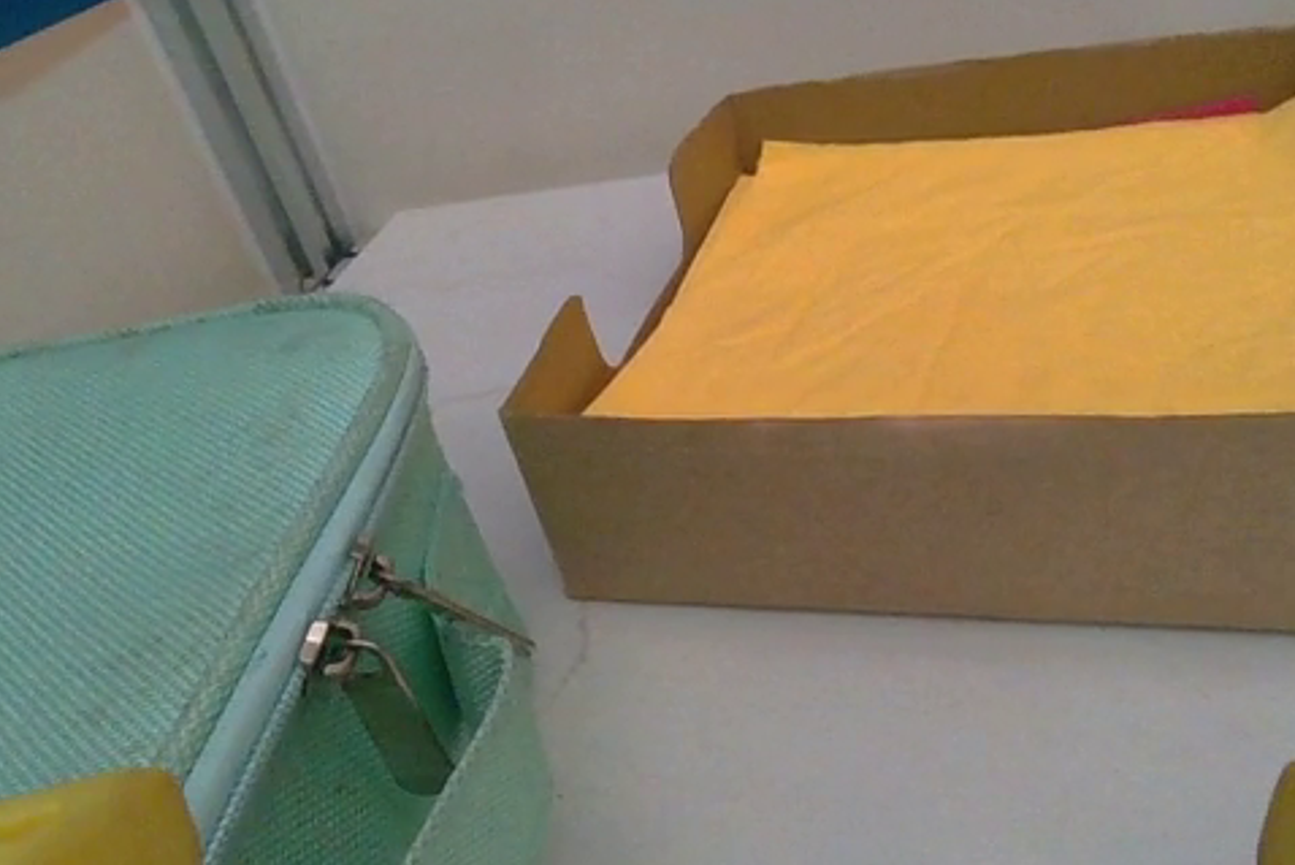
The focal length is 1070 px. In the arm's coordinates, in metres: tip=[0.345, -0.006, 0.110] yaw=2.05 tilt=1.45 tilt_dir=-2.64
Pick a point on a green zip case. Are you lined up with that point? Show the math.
Green zip case: pixel (85, 562)
Where the gripper would land if lowered straight down: below the picture
Offset right in the picture ≈ -0.108 m
Offset up in the picture ≈ 0.073 m
Picture right, in the arm's axes = (cos(yaw), sin(yaw)) = (cos(2.05), sin(2.05)) = (-0.461, 0.887)
Picture up, in the arm's axes = (-sin(yaw), cos(yaw)) = (-0.887, -0.461)
Move = offset right · picture right + offset up · picture up = -0.108 · (-0.461, 0.887) + 0.073 · (-0.887, -0.461) = (-0.015, -0.129) m
New position = tip + move = (0.345, -0.006) + (-0.015, -0.129) = (0.330, -0.135) m
Length of the move = √((-0.015)² + (-0.129)²) = 0.130 m
Lined up (within 0.02 m)? 0.130 ≥ 0.02, so no
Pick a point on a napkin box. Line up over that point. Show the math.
Napkin box: pixel (1030, 511)
Where the gripper would land if lowered straight down: below the picture
Offset right in the picture ≈ 0.053 m
Offset up in the picture ≈ 0.110 m
Picture right, in the arm's axes = (cos(yaw), sin(yaw)) = (cos(2.05), sin(2.05)) = (-0.461, 0.887)
Picture up, in the arm's axes = (-sin(yaw), cos(yaw)) = (-0.887, -0.461)
Move = offset right · picture right + offset up · picture up = 0.053 · (-0.461, 0.887) + 0.110 · (-0.887, -0.461) = (-0.122, -0.004) m
New position = tip + move = (0.345, -0.006) + (-0.122, -0.004) = (0.223, -0.010) m
Length of the move = √((-0.122)² + (-0.004)²) = 0.122 m
Lined up before the move (within 0.02 m)? 0.122 ≥ 0.02, so no
